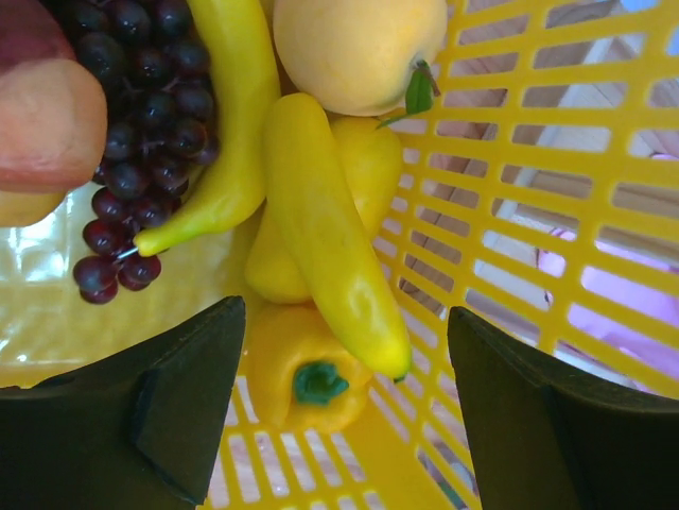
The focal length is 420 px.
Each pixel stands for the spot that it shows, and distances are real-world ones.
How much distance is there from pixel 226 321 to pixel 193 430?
35 millimetres

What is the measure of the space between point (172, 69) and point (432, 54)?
0.12m

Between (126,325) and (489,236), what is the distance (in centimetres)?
21.4

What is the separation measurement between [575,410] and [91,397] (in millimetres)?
75

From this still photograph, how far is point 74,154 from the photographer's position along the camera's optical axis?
0.12 metres

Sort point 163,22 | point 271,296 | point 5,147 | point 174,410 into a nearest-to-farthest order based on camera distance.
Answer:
point 174,410 → point 5,147 → point 163,22 → point 271,296

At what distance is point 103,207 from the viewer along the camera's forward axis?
0.20 metres

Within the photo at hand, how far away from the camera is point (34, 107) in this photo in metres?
0.12

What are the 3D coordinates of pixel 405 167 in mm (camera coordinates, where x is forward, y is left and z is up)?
(234, -34, 52)

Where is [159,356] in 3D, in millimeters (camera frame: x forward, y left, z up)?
(91, 41, -21)

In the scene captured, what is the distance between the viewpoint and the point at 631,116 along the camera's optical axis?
0.14 m

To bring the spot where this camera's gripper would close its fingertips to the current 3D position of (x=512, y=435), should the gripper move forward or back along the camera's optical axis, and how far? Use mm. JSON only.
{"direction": "back", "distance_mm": 61}

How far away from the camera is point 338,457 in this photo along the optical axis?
0.23m

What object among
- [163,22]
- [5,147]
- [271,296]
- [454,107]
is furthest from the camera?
[271,296]

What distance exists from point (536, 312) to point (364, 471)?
5.24 inches

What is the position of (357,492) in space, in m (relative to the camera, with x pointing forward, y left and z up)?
(0.216, -0.006, -0.122)

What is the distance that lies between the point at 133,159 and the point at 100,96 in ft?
0.19

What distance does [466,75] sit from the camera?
7.77 inches

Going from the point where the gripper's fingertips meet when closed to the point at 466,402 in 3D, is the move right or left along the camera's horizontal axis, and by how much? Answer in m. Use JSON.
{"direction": "right", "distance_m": 0.037}

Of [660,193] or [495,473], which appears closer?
[495,473]

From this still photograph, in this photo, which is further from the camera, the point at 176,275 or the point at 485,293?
the point at 176,275

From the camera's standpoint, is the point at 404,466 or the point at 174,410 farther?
the point at 404,466

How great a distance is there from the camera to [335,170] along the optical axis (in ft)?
0.61

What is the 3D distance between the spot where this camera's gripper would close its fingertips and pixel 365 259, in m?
0.04

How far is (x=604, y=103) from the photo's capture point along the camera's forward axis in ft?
0.47

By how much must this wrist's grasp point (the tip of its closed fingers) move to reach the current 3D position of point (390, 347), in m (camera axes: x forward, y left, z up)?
(0.042, -0.021, -0.023)

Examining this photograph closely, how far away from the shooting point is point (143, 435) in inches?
3.06
